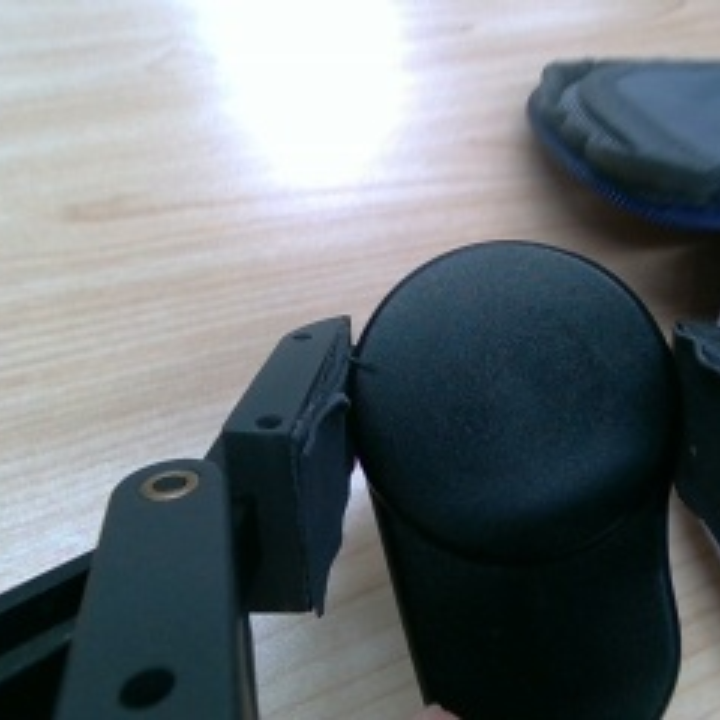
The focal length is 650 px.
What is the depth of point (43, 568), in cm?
12.5
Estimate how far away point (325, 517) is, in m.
0.081
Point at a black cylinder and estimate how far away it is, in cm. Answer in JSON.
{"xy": [508, 451], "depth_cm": 8.3}
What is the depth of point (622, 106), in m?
0.188
